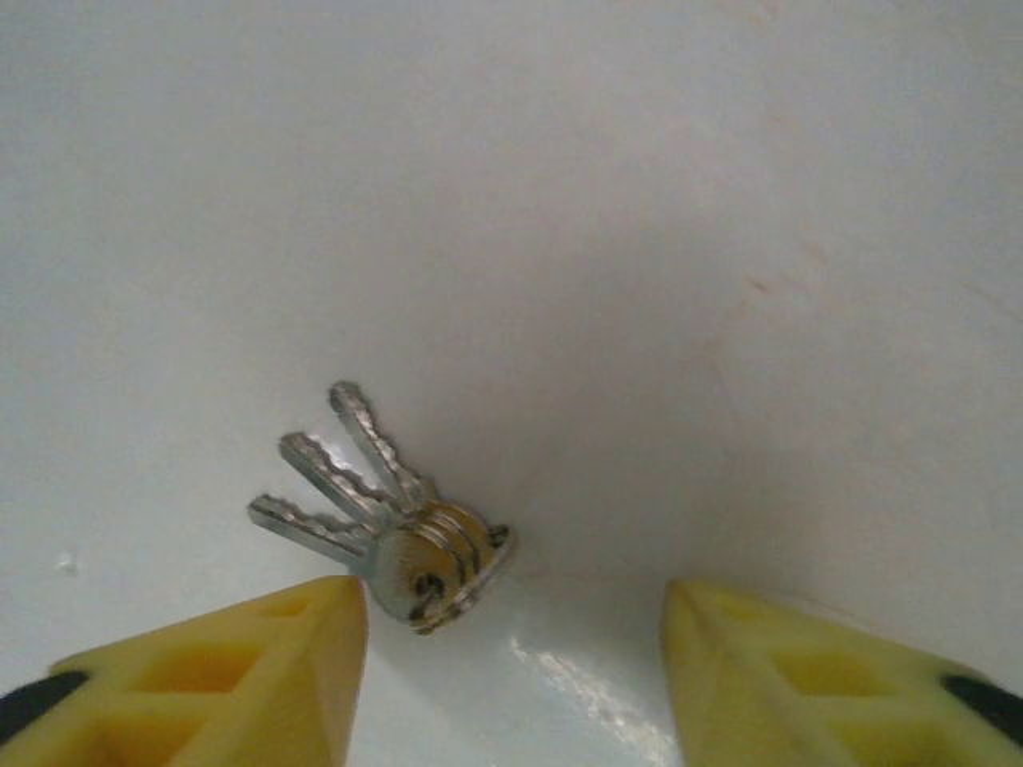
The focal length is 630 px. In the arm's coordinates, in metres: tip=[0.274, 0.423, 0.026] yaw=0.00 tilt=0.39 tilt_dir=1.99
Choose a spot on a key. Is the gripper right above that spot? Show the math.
Key: pixel (406, 536)
Where the gripper would land: (524, 588)
Error right in the image ≈ -0.018 m
Error up in the image ≈ 0.009 m
Image right, in the arm's axes = (cos(yaw), sin(yaw)) = (cos(0.00), sin(0.00)) = (1.000, 0.000)
Image up, in the arm's axes = (-sin(yaw), cos(yaw)) = (0.000, 1.000)
Move = error right * image right + error up * image up = -0.018 * (1.000, 0.000) + 0.009 * (0.000, 1.000) = (-0.018, 0.009) m
New position = tip + move = (0.274, 0.423) + (-0.018, 0.009) = (0.256, 0.432) m
Length of the move = sqrt((-0.018)^2 + 0.009^2) = 0.02012 m
Lined up (within 0.02 m)? 0.02012 >= 0.02, so no
